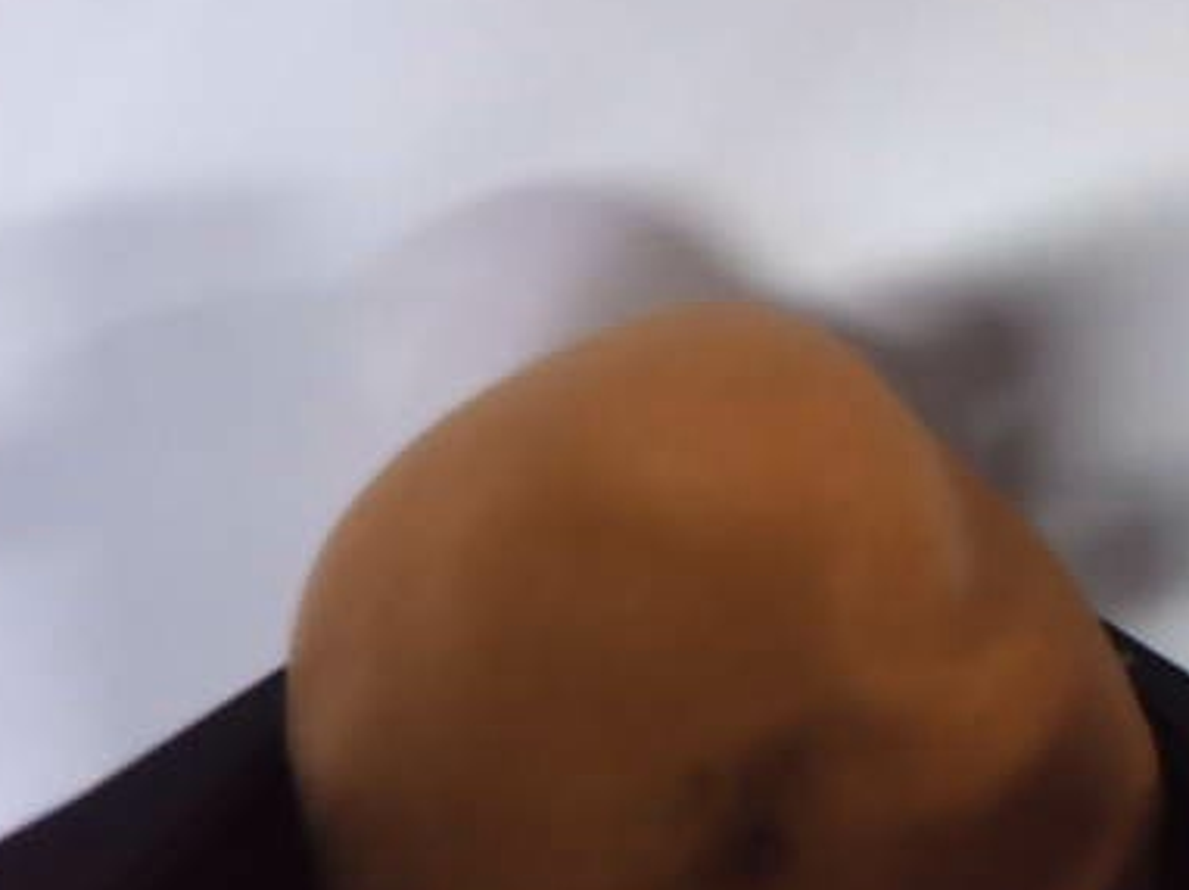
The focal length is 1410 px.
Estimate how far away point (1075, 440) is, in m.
0.16
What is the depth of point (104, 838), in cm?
9.0
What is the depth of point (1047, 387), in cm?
15.7
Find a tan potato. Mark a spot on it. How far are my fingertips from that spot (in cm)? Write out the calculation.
Where the fingertips would meet: pixel (723, 663), depth ≈ 13.3 cm
Tan potato: pixel (723, 763), depth ≈ 8.2 cm
Ahead = object depth − fingertip depth = 8.2 − 13.3 = -5.1 cm
Right of the fingertips ≈ 0.0 cm
Down from the fingertips ≈ -0.4 cm
Total distance = √(ahead² + right² + down²) = √((-5.1)² + 0.0² + (-0.4)²) = 5.1 cm
